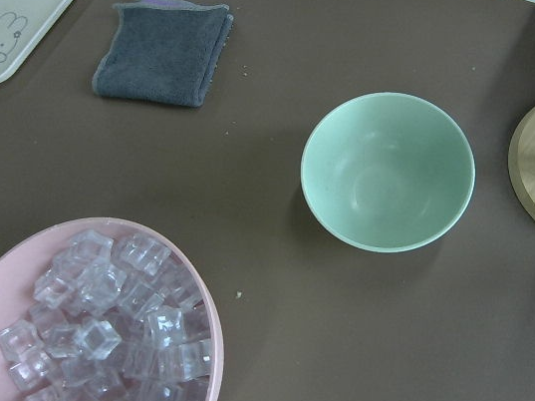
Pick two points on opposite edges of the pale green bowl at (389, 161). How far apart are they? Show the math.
True span ≈ 13.3 cm
Opposite edges: (301, 172), (474, 172)
Span in pixels = 474 - 301 = 173 px
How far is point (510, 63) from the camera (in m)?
0.443
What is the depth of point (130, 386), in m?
0.344
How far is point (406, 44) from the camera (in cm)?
46.5
